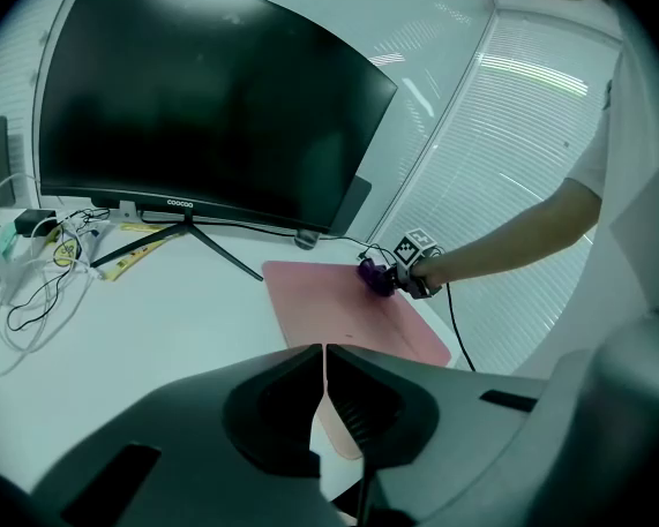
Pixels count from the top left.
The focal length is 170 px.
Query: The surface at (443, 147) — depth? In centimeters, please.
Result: Approx. 60.4 centimeters
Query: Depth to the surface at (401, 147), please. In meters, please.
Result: Approx. 0.595 meters
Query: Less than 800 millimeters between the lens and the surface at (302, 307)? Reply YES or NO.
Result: YES
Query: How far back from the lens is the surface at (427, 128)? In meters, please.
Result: Approx. 0.577 meters
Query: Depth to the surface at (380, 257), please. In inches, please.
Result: Approx. 30.6 inches
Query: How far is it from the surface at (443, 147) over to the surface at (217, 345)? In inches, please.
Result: Approx. 39.3 inches
